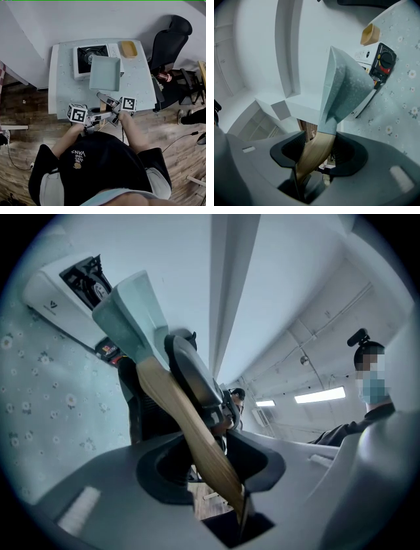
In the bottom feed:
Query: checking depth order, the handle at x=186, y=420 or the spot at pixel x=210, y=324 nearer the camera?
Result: handle at x=186, y=420
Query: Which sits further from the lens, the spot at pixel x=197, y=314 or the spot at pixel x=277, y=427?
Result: spot at pixel x=277, y=427
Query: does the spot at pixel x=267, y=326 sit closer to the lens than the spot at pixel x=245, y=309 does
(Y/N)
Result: N
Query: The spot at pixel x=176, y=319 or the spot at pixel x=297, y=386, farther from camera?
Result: spot at pixel x=297, y=386
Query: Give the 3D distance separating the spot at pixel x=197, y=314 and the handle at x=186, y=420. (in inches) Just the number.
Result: 32.4
